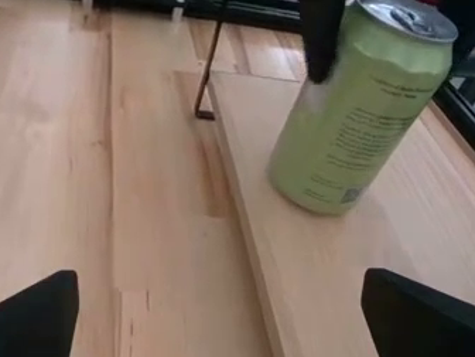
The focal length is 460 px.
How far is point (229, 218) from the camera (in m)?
0.343
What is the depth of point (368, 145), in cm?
25.2
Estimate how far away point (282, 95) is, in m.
0.392
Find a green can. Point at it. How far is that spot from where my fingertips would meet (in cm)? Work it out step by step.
Where the fingertips would meet: at (227, 285), depth: about 10.9 cm
Green can: at (355, 105), depth: about 23.9 cm
Forward = object depth - fingertip depth = 23.9 - 10.9 = 13.0 cm
Right of the fingertips: about 8.0 cm
Down from the fingertips: about -7.2 cm
Total distance = sqrt(forward^2 + right^2 + down^2) = sqrt(13.0^2 + 8.0^2 + (-7.2)^2) = 16.9 cm
